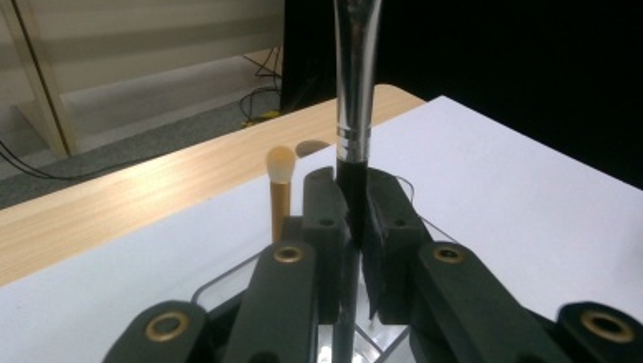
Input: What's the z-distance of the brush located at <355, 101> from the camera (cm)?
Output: 8.2cm
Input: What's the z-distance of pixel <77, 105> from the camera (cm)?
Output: 141.4cm
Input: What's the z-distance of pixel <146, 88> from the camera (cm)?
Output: 163.3cm
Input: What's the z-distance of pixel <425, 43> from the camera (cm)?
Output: 117.0cm
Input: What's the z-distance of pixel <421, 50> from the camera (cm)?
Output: 118.6cm
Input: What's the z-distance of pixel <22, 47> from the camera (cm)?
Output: 103.7cm
